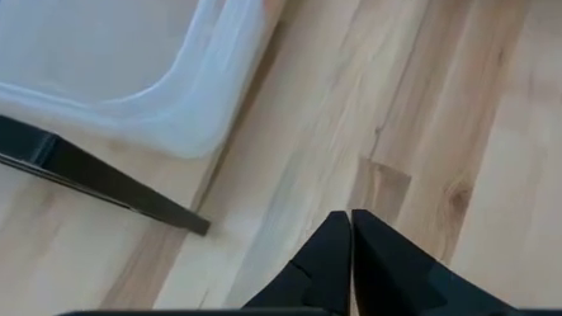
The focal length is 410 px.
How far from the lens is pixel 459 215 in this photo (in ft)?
0.92

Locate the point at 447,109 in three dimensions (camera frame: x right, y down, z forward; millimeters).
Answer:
(127, -37, 306)

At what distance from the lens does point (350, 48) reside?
12.94 inches

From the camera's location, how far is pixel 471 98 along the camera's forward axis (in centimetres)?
30.7

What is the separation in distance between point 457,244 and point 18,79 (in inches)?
13.77

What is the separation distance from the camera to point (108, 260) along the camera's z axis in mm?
295

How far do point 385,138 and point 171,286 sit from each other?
0.604 feet

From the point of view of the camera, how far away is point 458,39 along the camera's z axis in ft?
1.06

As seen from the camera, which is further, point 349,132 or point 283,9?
point 283,9

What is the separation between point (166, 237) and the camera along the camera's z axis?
29.6 centimetres

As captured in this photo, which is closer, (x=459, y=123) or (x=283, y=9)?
(x=459, y=123)

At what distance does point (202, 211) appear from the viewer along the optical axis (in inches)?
11.80

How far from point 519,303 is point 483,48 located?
0.19 meters

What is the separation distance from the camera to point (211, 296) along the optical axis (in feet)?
0.92

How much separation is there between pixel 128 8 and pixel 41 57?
0.08 meters

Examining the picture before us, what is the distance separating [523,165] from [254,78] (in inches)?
8.41

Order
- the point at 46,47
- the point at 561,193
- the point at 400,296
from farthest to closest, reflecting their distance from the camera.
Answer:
the point at 46,47 > the point at 561,193 > the point at 400,296

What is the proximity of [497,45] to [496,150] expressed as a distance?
0.09 meters

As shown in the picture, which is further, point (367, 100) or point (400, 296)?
point (367, 100)

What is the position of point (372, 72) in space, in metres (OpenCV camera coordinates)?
(0.072, -0.067, 0.320)

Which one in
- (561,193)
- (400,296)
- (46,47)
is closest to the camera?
(400,296)

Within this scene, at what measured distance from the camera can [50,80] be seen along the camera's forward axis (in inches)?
12.85

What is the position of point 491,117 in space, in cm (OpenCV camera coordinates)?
(16.0, -3.1, 30.1)
